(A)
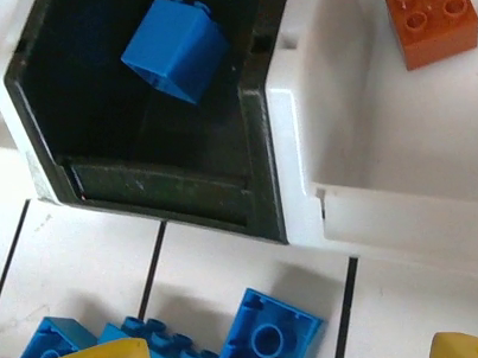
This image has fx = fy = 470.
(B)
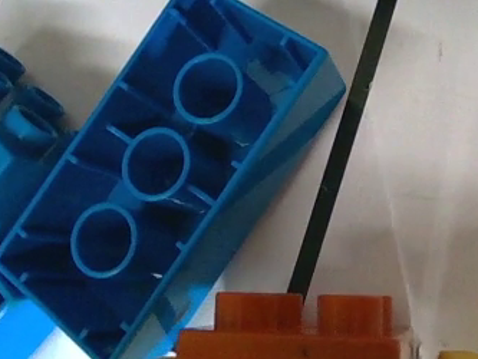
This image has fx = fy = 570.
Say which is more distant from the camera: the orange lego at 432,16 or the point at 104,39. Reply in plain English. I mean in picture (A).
Of the orange lego at 432,16 and the point at 104,39, the one farther from the camera is the point at 104,39.
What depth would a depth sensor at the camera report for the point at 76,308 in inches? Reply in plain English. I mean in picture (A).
From the lens, the point at 76,308 is about 9.8in away.
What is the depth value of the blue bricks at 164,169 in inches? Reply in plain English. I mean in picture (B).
The distance between the lens and the blue bricks at 164,169 is 4.1in.
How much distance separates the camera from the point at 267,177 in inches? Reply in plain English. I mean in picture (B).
By my estimate, the point at 267,177 is 4.1in from the camera.
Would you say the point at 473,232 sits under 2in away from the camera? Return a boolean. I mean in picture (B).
false
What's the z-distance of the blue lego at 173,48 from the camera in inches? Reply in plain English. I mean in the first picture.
The depth of the blue lego at 173,48 is 9.1in.
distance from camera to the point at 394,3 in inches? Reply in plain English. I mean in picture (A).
Seen from the camera, the point at 394,3 lies at a depth of 7.8in.
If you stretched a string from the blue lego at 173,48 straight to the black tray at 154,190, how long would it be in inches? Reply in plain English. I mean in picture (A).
The vector from the blue lego at 173,48 to the black tray at 154,190 has a length of 2.9in.
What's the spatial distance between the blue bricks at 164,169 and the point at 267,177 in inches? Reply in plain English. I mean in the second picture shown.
Between the blue bricks at 164,169 and the point at 267,177, the distance is 0.7in.
